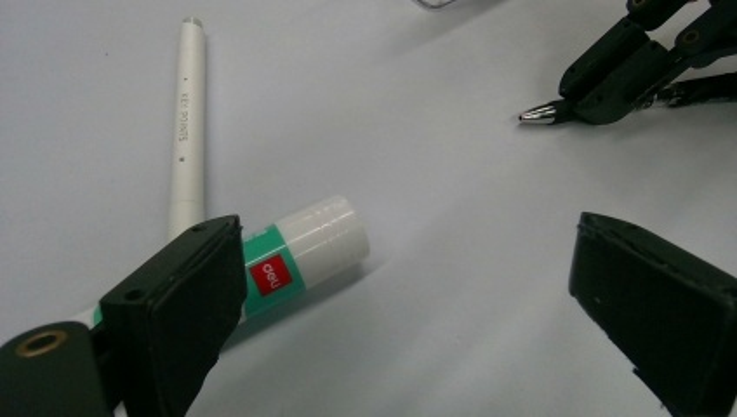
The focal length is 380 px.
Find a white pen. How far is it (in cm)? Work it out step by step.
Location: (186, 131)
Edge pixels: (177, 129), (204, 130)
Size in the image = sqrt((204 - 177)^2 + (130 - 129)^2) = 27 px
Actual size ≈ 1.1 cm
Distance = focal length * actual size / size in the image = 380 * 1.1 / 27 = 15.5 cm
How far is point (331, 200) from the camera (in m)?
0.132
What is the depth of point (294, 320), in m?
0.134
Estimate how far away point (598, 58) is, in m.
0.174
